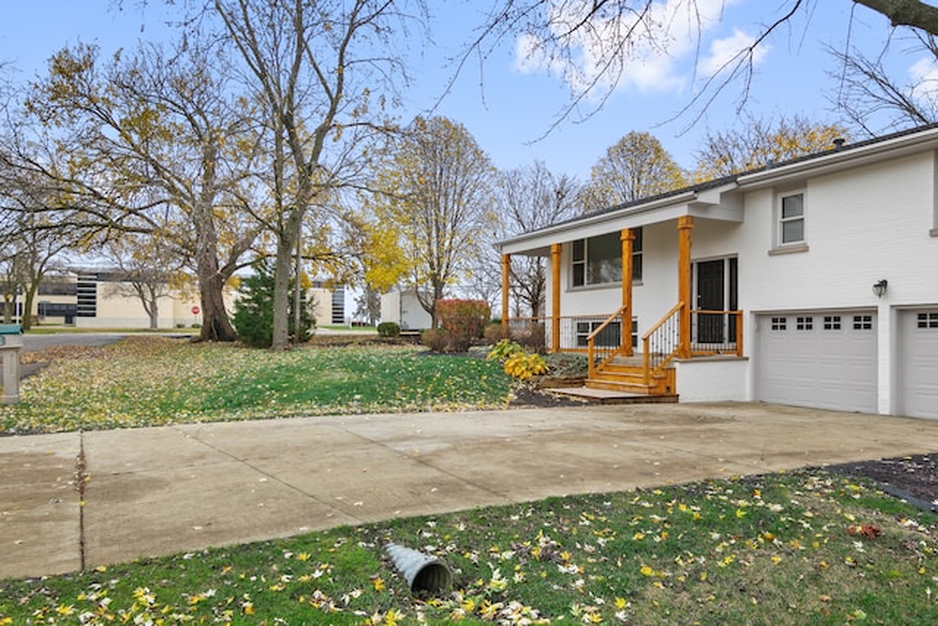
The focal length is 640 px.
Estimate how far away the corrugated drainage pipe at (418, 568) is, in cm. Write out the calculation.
Edges: (385, 551), (452, 576)
True size ≈ 38.7 cm
Apparent size = √((452 - 385)² + (576 - 551)²) = 72 px
Distance from the camera = focal length × true size / apparent size = 640 × 38.7 / 72 = 344.0 cm
